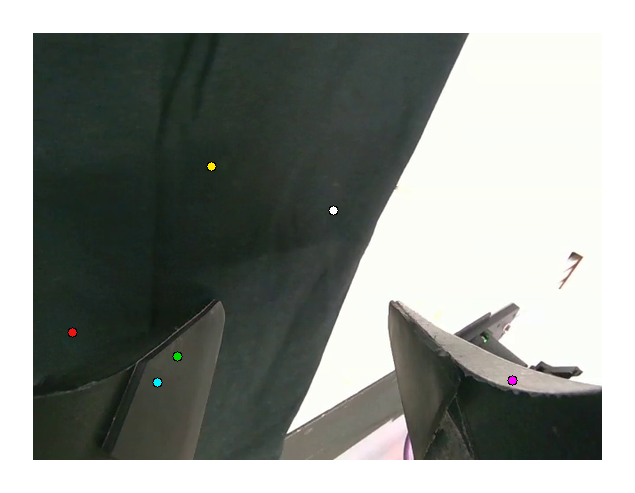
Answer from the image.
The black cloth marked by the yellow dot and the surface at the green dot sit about 6.2 cm from each other.
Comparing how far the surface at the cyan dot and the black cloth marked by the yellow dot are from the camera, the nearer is the surface at the cyan dot.
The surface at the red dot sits 12.0 cm from the camera.
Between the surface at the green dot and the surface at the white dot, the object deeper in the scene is the surface at the white dot.
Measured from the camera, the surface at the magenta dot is 6.7 cm away.
